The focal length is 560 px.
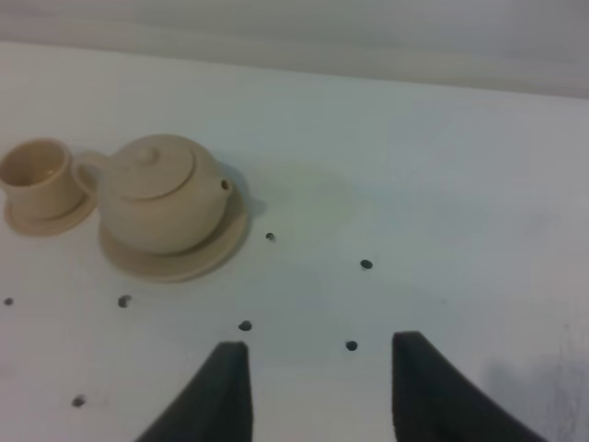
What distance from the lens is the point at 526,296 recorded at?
0.364m

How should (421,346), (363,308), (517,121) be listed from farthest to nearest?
(517,121) → (363,308) → (421,346)

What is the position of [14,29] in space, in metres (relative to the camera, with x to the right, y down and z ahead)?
(-0.306, -0.209, 0.612)

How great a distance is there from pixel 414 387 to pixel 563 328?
285mm

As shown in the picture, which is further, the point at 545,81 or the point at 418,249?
the point at 545,81

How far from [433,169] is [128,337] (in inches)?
10.01

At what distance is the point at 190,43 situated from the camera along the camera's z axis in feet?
1.879

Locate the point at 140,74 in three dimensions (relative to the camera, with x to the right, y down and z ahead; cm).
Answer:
(-14.9, -14.1, 53.8)

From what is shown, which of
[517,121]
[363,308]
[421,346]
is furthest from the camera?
[517,121]

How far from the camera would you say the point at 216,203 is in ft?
1.217

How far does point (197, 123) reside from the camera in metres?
0.489

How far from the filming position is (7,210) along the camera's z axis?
439mm

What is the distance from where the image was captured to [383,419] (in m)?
0.324

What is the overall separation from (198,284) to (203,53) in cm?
28.3

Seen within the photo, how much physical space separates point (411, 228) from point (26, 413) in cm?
27.7

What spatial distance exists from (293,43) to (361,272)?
0.267 metres

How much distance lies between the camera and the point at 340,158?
45.1 cm

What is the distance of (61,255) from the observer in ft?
1.350

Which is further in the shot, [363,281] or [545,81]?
[545,81]

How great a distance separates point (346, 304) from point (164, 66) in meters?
0.311

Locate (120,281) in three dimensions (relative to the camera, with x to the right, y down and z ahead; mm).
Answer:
(-124, 41, 394)

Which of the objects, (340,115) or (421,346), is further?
(340,115)

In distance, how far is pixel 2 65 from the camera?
0.562 m
